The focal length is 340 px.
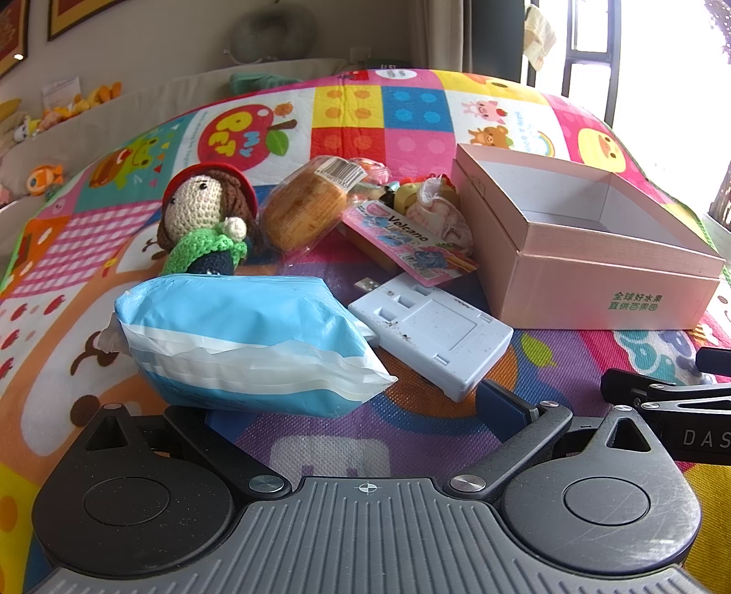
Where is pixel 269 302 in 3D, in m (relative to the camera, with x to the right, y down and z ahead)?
(-0.027, 0.000, 0.092)

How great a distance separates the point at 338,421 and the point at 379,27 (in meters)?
1.387

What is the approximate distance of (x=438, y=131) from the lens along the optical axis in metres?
0.432

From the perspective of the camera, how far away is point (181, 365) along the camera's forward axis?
0.258 ft

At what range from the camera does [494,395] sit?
117mm

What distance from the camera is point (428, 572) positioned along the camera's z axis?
0.127 ft

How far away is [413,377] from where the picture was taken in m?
0.165

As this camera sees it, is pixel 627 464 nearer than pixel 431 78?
Yes

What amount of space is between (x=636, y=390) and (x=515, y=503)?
12.0 cm

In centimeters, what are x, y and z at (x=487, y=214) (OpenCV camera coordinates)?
(7.9, -5.7, 21.0)

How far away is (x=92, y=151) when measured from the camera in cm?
94.4

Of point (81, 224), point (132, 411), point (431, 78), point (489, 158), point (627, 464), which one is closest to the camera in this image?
point (627, 464)

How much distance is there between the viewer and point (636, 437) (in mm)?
67

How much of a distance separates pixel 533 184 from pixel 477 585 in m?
0.370

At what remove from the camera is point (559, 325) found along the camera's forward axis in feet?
0.616

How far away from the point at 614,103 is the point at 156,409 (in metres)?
3.000

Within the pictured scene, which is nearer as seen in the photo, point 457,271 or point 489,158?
point 457,271

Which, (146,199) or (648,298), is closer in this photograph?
(648,298)

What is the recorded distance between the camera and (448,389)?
0.485 feet

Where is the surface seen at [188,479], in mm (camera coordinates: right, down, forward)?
(-37, 37, 56)

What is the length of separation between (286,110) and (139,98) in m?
0.995

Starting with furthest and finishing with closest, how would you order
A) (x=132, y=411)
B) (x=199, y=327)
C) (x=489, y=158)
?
(x=489, y=158) > (x=132, y=411) > (x=199, y=327)

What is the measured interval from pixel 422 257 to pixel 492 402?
0.383 feet
